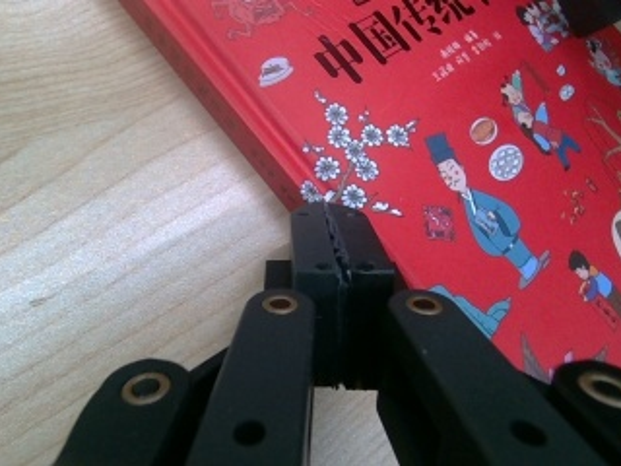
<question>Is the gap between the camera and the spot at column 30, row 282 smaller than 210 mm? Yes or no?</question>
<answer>yes</answer>
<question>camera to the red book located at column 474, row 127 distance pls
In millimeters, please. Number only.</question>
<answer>123</answer>
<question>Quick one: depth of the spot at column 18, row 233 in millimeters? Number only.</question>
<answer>88</answer>
